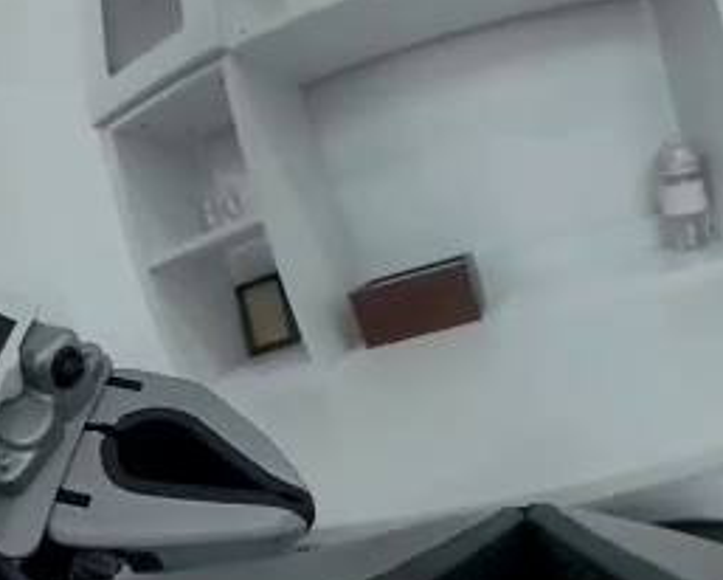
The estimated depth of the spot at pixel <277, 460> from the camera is twenty centimetres.
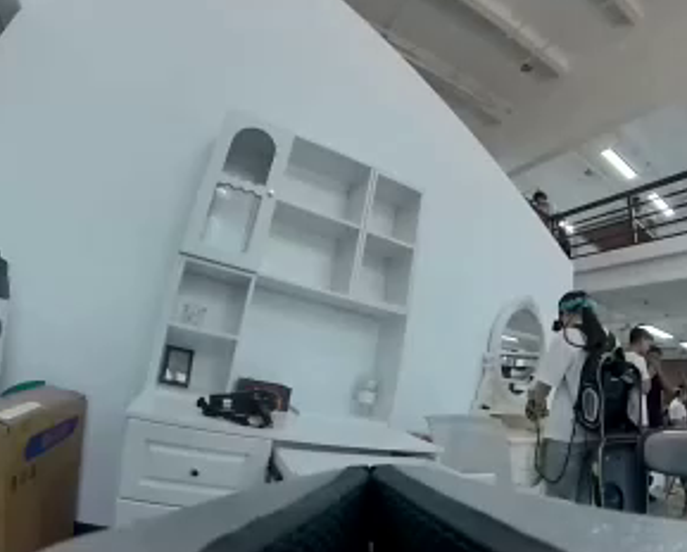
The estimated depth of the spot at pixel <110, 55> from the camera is one hundred forty-seven centimetres.
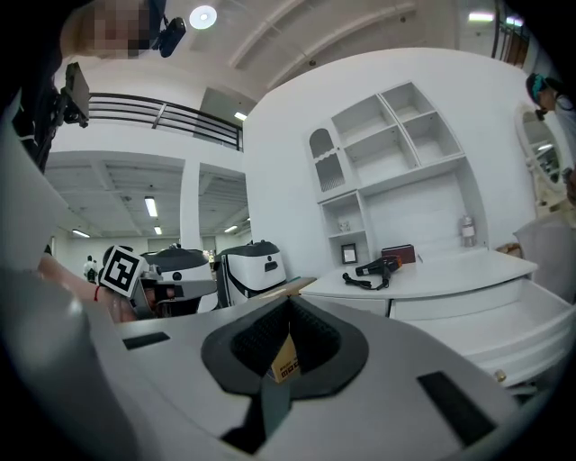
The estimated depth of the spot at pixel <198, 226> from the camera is one hundred fifty-four centimetres.
